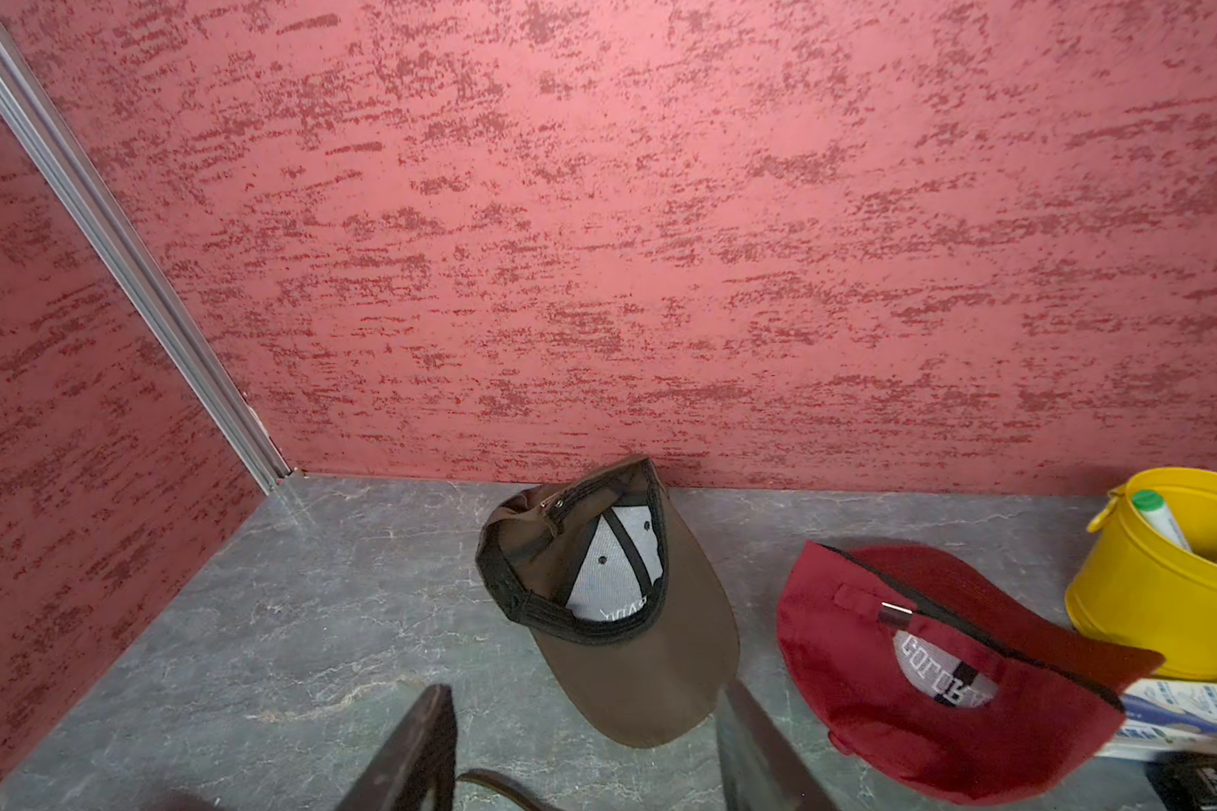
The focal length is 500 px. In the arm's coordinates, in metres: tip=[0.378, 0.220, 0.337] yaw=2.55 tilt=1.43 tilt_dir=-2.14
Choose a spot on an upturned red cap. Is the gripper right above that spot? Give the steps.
Upturned red cap: at (943, 688)
Going straight down, the gripper lands: below the picture
Offset right in the picture ~ 0.213 m
Offset up in the picture ~ 0.161 m
Picture right, in the arm's axes = (cos(yaw), sin(yaw)) = (cos(2.55), sin(2.55)) = (-0.830, 0.558)
Picture up, in the arm's axes = (-sin(yaw), cos(yaw)) = (-0.558, -0.830)
Move = offset right * picture right + offset up * picture up = 0.213 * (-0.830, 0.558) + 0.161 * (-0.558, -0.830) = (-0.267, -0.015) m
Goal = tip + move = (0.378, 0.220) + (-0.267, -0.015) = (0.111, 0.205) m
Distance to move = sqrt((-0.267)**2 + (-0.015)**2) = 0.267 m
Lined up (within 0.02 m)? 0.267 >= 0.02, so no
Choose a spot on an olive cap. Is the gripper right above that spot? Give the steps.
Olive cap: at (612, 610)
Going straight down, the gripper lands: below the picture
Offset right in the picture ~ -0.037 m
Offset up in the picture ~ 0.257 m
Picture right, in the arm's axes = (cos(yaw), sin(yaw)) = (cos(2.55), sin(2.55)) = (-0.830, 0.558)
Picture up, in the arm's axes = (-sin(yaw), cos(yaw)) = (-0.558, -0.830)
Move = offset right * picture right + offset up * picture up = -0.037 * (-0.830, 0.558) + 0.257 * (-0.558, -0.830) = (-0.113, -0.234) m
Goal = tip + move = (0.378, 0.220) + (-0.113, -0.234) = (0.265, -0.014) m
Distance to move = sqrt((-0.113)**2 + (-0.234)**2) = 0.260 m
Lined up (within 0.02 m)? 0.260 >= 0.02, so no
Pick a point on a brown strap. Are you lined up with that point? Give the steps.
Brown strap: at (519, 802)
Going straight down, the gripper lands: below the picture
Offset right in the picture ~ -0.114 m
Offset up in the picture ~ 0.111 m
Picture right, in the arm's axes = (cos(yaw), sin(yaw)) = (cos(2.55), sin(2.55)) = (-0.830, 0.558)
Picture up, in the arm's axes = (-sin(yaw), cos(yaw)) = (-0.558, -0.830)
Move = offset right * picture right + offset up * picture up = -0.114 * (-0.830, 0.558) + 0.111 * (-0.558, -0.830) = (0.033, -0.156) m
Goal = tip + move = (0.378, 0.220) + (0.033, -0.156) = (0.411, 0.064) m
Distance to move = sqrt(0.033**2 + (-0.156)**2) = 0.159 m
Lined up (within 0.02 m)? 0.159 >= 0.02, so no
